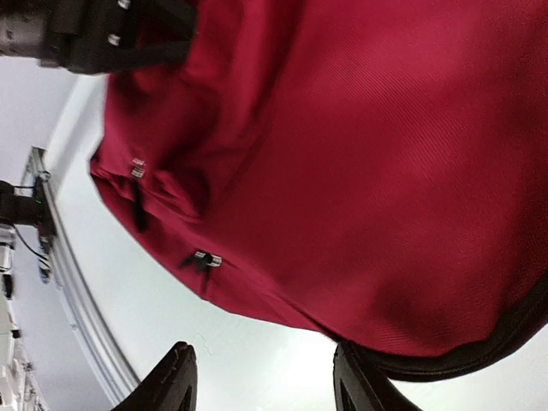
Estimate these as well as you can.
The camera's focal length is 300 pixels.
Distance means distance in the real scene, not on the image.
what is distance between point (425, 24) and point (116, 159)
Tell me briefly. Looks like 24.4 cm.
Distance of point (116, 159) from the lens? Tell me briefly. Roughly 23.3 cm.
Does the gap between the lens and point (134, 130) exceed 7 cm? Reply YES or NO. YES
